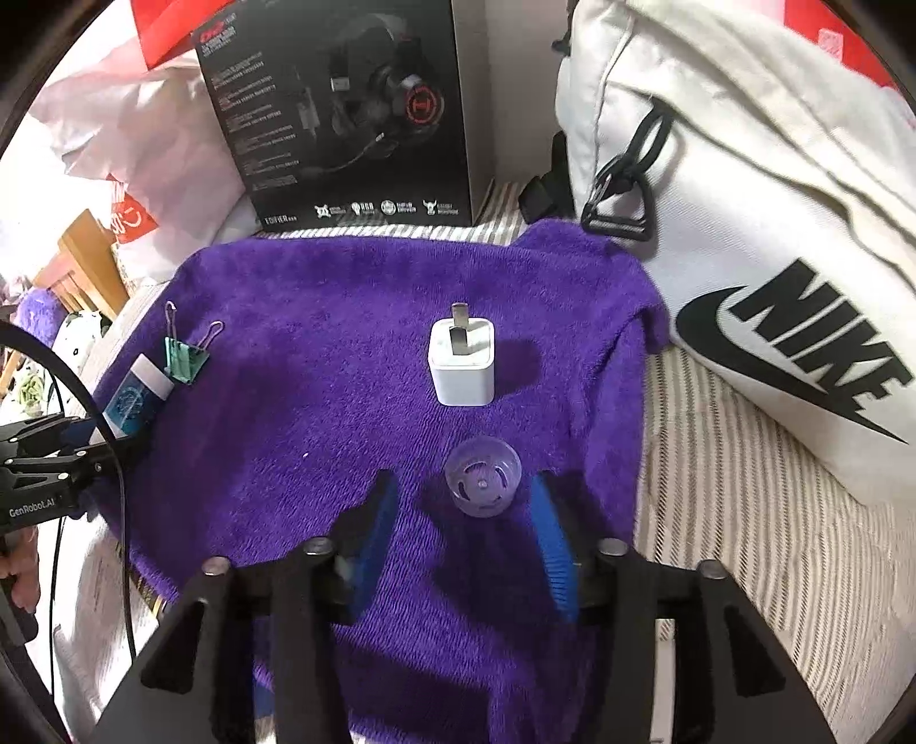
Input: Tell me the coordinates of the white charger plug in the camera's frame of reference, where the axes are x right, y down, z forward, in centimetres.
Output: (-0.1, -1.7, 13.7)
